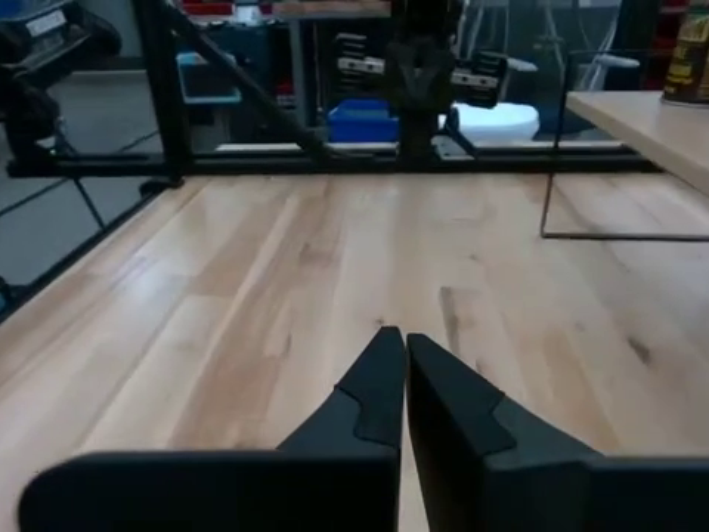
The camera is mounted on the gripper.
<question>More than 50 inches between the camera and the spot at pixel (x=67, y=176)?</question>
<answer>No.</answer>
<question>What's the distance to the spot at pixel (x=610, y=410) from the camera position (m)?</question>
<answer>About 0.292 meters.</answer>
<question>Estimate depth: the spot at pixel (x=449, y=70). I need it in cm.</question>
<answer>About 48.8 centimeters.</answer>
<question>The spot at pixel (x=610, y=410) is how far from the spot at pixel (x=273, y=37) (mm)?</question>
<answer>About 2672 millimeters.</answer>
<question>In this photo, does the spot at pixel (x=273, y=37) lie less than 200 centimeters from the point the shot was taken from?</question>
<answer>No.</answer>
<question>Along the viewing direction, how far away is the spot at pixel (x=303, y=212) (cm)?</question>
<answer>About 59.2 centimeters.</answer>
